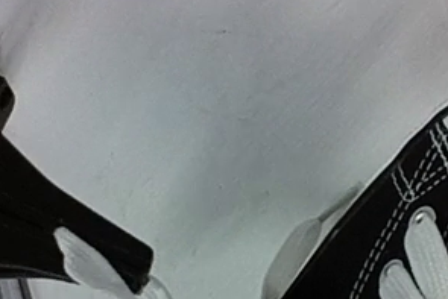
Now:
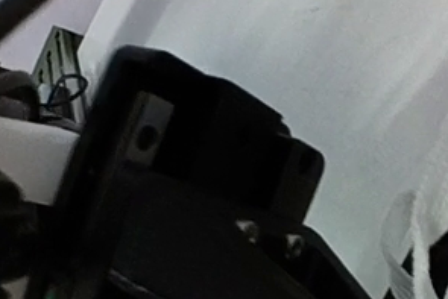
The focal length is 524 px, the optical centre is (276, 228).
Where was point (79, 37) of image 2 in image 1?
out of view
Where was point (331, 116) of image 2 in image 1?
[229, 141]
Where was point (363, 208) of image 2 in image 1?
[253, 236]
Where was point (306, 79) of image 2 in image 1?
[207, 100]
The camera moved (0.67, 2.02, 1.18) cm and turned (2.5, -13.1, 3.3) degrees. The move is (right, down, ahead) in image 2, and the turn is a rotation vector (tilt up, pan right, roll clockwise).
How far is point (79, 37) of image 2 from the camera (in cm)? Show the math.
Match in image 1: out of view, so can't triangulate
Estimated depth ≈ 56.8 cm
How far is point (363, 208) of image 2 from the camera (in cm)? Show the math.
Match in image 1: (253, 236)
Lens distortion: small
Corrected for the turn = (253, 236) rotated by (-2.5, 13.1, -3.3) degrees = (375, 257)
Parallax in y = 257 - 208 = 49 px
Pixels from centre = 257 - 228 = 29 px
Depth = (focal length · move down - pixels from centre · move ahead) / parallax = (524 · 2.02 - 29 · 1.18) / 49 = (1058.48 - 34.22) / 49 = 1024.26 / 49 = 20.9 cm
